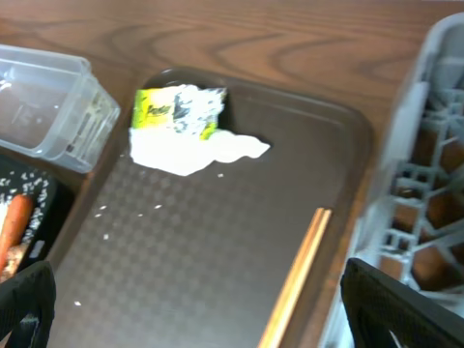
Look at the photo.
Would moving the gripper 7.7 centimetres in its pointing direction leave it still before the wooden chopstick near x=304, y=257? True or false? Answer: true
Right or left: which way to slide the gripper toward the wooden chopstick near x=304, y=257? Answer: Should be right.
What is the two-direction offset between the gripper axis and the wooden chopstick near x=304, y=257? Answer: Go 10.0 centimetres to the right and 13.4 centimetres down.
